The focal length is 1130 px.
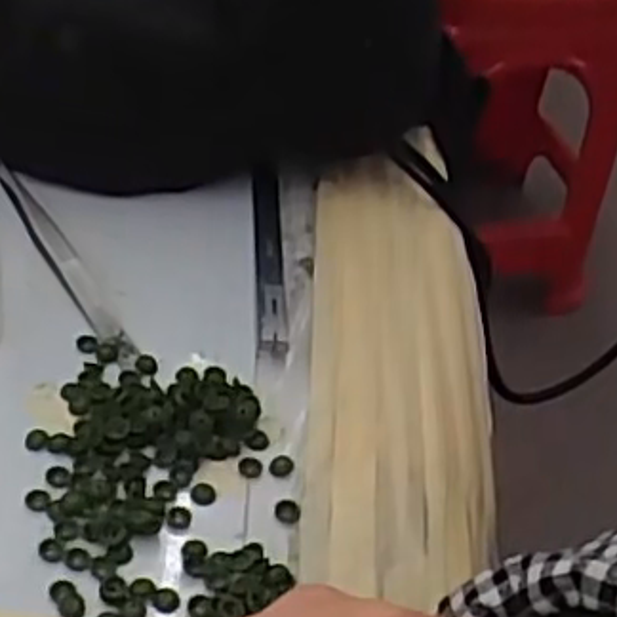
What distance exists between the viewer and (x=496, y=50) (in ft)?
4.898

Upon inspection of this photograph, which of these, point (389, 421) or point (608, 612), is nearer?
point (608, 612)

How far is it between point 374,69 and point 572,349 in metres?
1.316

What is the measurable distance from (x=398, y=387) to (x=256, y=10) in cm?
16.4

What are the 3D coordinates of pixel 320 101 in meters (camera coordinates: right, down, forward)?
(0.004, -0.091, 0.518)

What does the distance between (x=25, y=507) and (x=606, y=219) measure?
4.845 feet

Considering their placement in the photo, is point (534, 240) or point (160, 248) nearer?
point (160, 248)

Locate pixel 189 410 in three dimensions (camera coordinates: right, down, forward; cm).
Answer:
(-4.0, 3.5, 37.8)

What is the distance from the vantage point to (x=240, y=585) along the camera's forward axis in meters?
0.334

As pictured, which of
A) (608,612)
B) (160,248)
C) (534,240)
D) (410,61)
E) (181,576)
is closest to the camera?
(608,612)

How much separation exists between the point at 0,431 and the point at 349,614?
0.632ft

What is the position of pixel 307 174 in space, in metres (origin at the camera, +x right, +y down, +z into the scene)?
(-0.001, -0.059, 0.508)

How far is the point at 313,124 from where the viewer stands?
0.525 meters

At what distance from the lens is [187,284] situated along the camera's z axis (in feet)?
1.450

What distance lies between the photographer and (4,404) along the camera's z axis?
0.377 meters

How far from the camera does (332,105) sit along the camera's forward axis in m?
0.523

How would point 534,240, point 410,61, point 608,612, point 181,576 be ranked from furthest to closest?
point 534,240, point 410,61, point 181,576, point 608,612

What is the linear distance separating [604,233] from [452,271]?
1311 mm

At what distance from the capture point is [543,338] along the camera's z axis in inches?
69.11

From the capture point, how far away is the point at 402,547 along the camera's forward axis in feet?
1.173

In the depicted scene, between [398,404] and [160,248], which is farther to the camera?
[160,248]

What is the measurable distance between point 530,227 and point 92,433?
4.421 ft

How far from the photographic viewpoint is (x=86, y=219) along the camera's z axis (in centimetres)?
46.4
